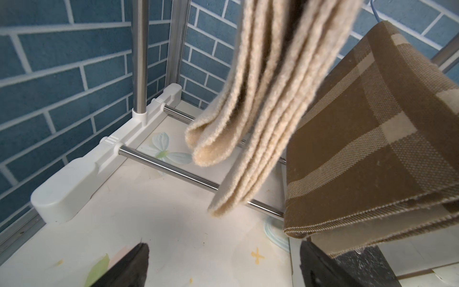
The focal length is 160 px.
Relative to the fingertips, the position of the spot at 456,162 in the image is higher.
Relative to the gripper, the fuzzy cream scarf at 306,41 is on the right.
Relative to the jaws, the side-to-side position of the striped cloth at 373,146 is 159 mm right.
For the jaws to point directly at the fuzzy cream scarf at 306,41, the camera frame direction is up.
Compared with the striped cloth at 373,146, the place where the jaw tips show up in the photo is lower.
